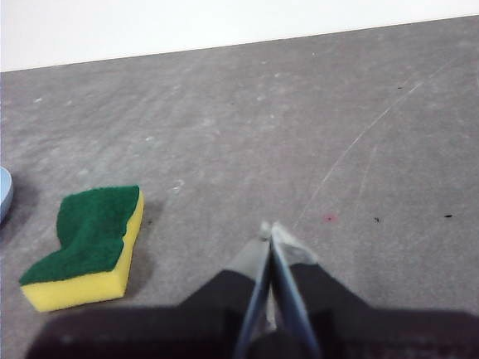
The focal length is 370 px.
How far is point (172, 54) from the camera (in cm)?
78.4
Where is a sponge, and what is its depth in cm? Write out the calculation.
Position in the image: (98, 220)
Endpoints: (67, 307), (94, 189)
Span in pixels = √((94 − 67)² + (307 − 189)²) = 121 px
Physical span ≈ 9.8 cm
Depth = focal length × physical span ÷ span in pixels = 370 × 9.8 ÷ 121 = 30.0 cm
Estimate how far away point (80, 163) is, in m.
0.447
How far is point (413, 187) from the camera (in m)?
0.322
